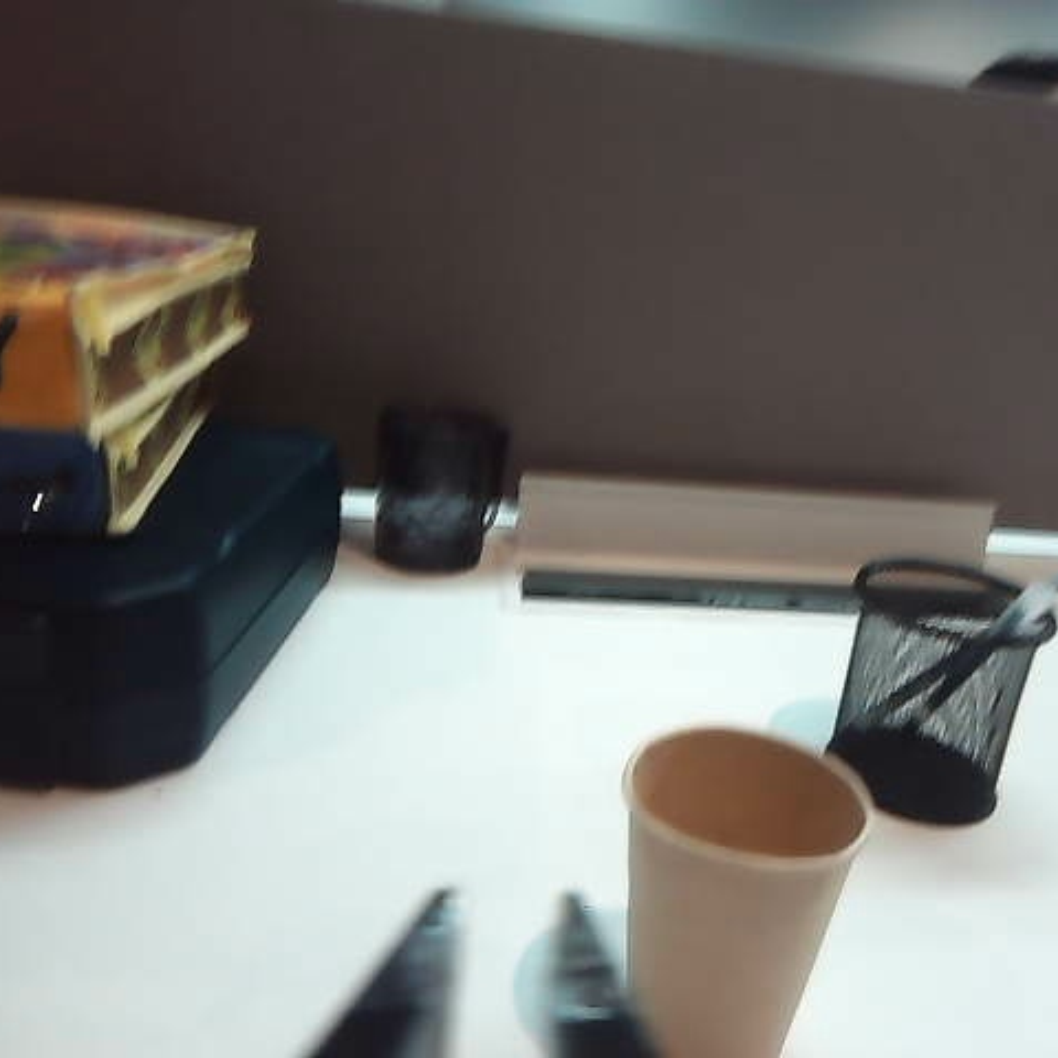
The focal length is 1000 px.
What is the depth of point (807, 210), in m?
0.70
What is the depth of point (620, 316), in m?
0.71
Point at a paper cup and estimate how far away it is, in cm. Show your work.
Position in the image: (741, 880)
Edges: (629, 891), (840, 891)
Apparent span = 840 − 629 = 211 px
Physical span ≈ 6.3 cm
Distance = focal length × physical span ÷ apparent span = 1000 × 6.3 ÷ 211 = 29.9 cm
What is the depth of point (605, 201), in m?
0.68
